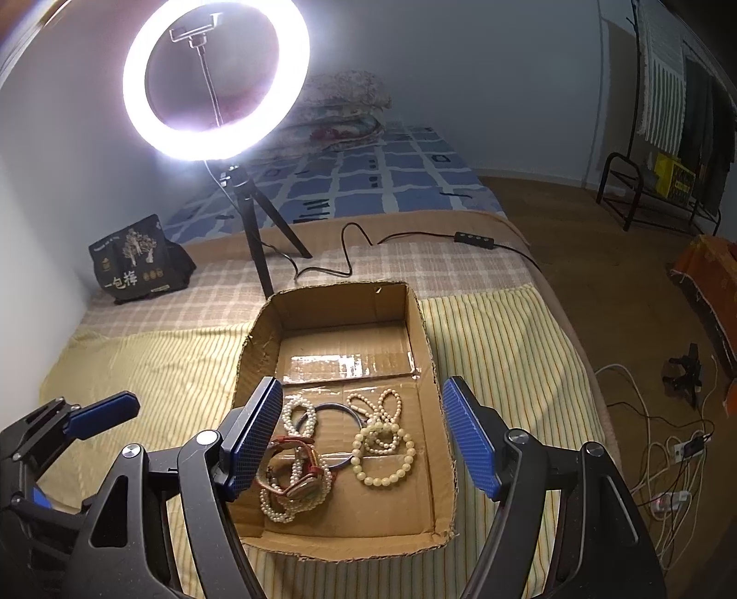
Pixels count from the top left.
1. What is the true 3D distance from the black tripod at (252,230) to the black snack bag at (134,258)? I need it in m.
0.283 m
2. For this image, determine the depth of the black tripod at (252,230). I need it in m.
0.370 m
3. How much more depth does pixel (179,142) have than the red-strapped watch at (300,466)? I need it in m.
0.049 m
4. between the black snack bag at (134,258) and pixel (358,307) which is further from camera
the black snack bag at (134,258)
